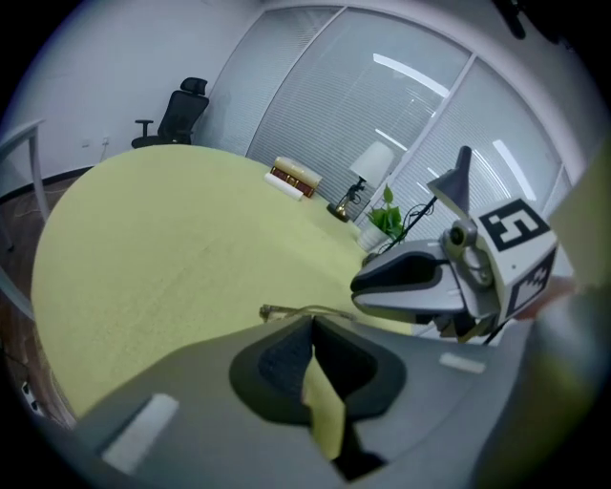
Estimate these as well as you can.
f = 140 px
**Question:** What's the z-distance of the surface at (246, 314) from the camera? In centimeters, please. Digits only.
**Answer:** 14.9

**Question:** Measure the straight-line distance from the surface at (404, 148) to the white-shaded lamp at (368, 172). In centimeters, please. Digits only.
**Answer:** 44.9

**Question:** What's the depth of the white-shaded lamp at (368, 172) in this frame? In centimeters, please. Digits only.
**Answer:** 55.3

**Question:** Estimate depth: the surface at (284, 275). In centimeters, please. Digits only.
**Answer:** 22.7

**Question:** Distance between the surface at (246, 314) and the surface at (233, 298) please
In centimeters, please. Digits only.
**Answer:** 2.5

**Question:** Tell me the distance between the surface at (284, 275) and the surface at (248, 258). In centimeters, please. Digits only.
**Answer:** 6.4

